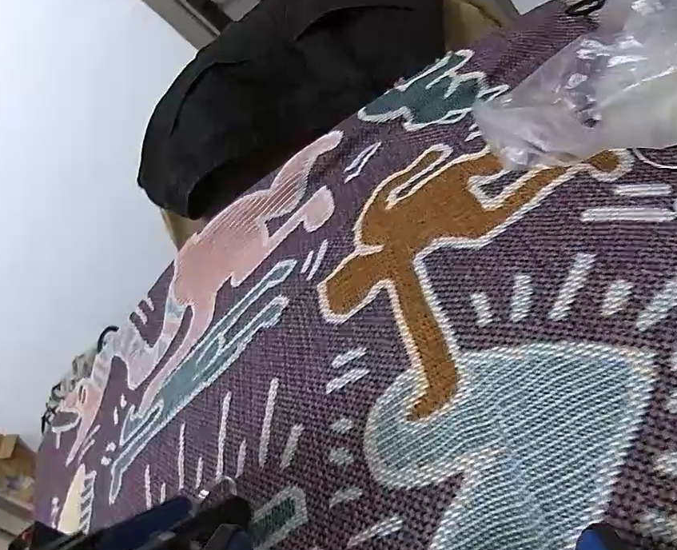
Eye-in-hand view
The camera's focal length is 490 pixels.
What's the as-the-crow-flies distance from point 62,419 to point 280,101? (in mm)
480 millimetres

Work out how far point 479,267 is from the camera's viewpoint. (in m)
0.212 metres

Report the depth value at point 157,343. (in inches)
17.9 inches

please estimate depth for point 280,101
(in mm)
612 millimetres

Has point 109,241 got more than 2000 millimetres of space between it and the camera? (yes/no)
No

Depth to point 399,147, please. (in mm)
347 millimetres

